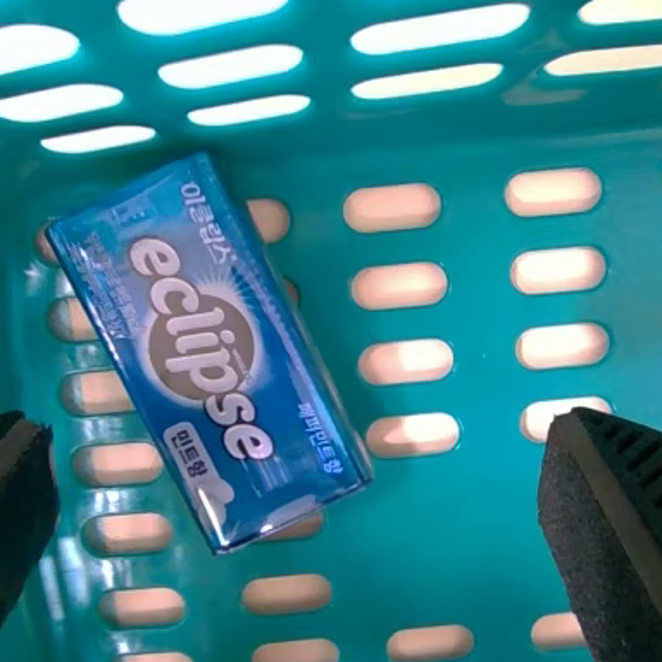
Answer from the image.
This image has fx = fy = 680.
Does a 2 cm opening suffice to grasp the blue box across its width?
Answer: no
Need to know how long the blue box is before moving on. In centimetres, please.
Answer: 7.7 cm
